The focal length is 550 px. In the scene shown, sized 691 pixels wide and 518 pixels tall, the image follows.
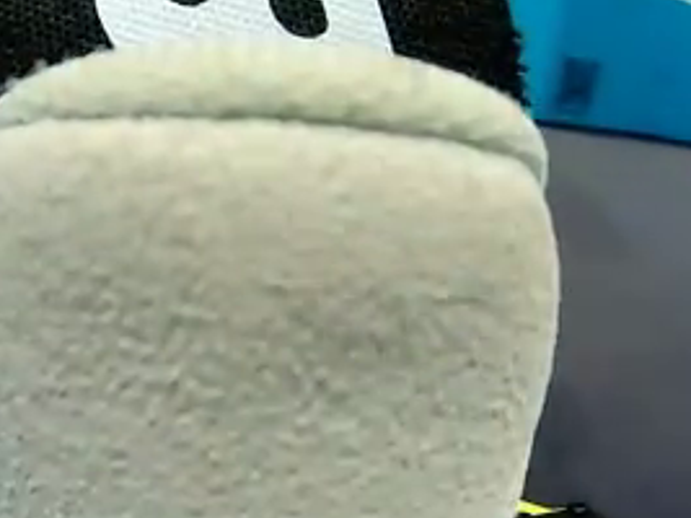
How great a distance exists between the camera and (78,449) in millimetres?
46

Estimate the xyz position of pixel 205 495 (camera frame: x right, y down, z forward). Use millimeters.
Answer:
(-13, 23, 49)

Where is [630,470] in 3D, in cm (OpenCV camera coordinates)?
(10.0, 6.8, 15.7)

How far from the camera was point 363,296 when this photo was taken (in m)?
0.049

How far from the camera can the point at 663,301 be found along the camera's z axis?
24.1 centimetres

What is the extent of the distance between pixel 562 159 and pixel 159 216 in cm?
37.5

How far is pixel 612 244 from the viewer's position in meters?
0.279

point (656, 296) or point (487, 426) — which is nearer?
point (487, 426)

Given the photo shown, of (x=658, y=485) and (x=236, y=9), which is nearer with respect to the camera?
(x=236, y=9)

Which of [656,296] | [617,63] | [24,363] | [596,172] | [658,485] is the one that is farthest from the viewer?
[617,63]

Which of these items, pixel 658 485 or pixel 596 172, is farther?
pixel 596 172

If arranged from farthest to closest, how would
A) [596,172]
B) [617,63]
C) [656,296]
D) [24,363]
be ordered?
1. [617,63]
2. [596,172]
3. [656,296]
4. [24,363]

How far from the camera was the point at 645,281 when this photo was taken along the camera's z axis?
0.254 meters

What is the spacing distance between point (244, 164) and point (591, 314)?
21.6 centimetres

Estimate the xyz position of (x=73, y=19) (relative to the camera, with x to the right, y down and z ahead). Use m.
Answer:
(-0.033, -0.031, 0.058)

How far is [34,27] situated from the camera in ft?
0.186

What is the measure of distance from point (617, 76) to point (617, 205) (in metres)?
0.166

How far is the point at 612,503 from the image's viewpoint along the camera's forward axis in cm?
14.6

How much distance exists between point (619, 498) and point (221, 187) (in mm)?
165

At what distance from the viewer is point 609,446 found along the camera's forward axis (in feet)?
0.540

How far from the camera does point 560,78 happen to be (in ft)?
1.330

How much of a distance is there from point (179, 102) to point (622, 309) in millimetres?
237
